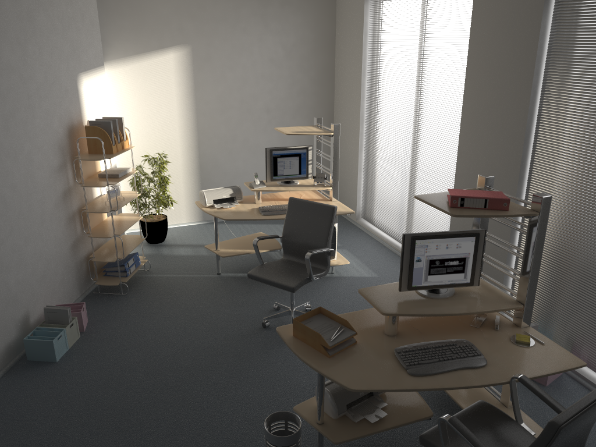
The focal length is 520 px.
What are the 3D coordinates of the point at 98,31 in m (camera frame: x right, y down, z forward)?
(-2.02, -1.94, 5.22)

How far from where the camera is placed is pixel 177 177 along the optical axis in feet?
22.4

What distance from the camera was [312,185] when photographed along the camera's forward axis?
18.5ft

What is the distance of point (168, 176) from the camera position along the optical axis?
6771mm

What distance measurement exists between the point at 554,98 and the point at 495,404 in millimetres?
2241

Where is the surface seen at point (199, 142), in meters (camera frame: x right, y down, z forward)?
(-1.29, -1.07, 6.77)

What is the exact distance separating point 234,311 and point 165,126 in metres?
2.90

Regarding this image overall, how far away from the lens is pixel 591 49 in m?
3.50

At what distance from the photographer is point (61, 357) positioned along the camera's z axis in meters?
4.12

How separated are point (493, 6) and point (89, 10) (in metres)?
3.73

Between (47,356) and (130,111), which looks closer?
(47,356)

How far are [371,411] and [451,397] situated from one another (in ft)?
2.29

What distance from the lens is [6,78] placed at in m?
3.87

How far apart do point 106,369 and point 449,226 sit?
11.3 ft

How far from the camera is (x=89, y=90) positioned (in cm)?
509

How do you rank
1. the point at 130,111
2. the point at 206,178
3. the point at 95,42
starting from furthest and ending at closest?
the point at 206,178, the point at 130,111, the point at 95,42

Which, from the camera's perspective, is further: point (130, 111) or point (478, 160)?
point (130, 111)

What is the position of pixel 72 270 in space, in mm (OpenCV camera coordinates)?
(-2137, 449, 4890)

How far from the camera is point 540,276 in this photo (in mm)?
4172

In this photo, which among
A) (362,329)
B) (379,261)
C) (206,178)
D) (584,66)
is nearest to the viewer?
(362,329)

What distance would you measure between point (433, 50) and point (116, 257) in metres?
3.71

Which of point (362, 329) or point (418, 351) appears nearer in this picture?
point (418, 351)

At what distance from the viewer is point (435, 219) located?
5433 mm
